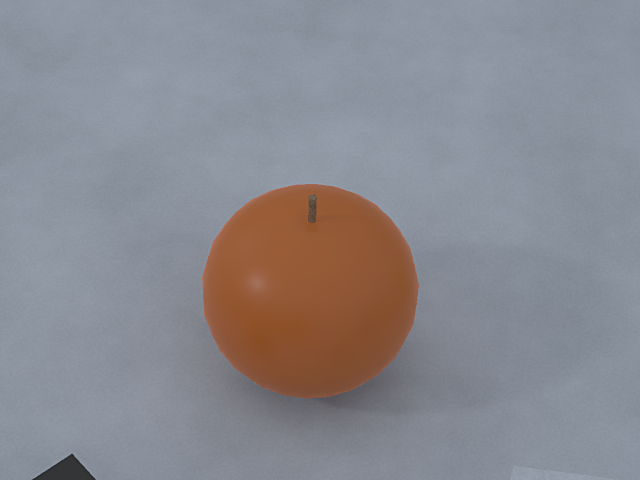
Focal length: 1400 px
how far away is pixel <22, 175> from the camera in this shot about 54.3cm
the depth at pixel <352, 287>? about 42.9cm
Pixel <325, 301> vs pixel <426, 299>, which is nearer the lens? pixel <325, 301>
In terms of distance to the camera, which is greater: pixel <379, 236> or pixel <389, 128>? pixel <389, 128>
So how far away from us is pixel <391, 270> in this picture? about 43.8cm
Tell me how far it is between pixel <391, 270> and pixel <389, 128>. about 14.0cm
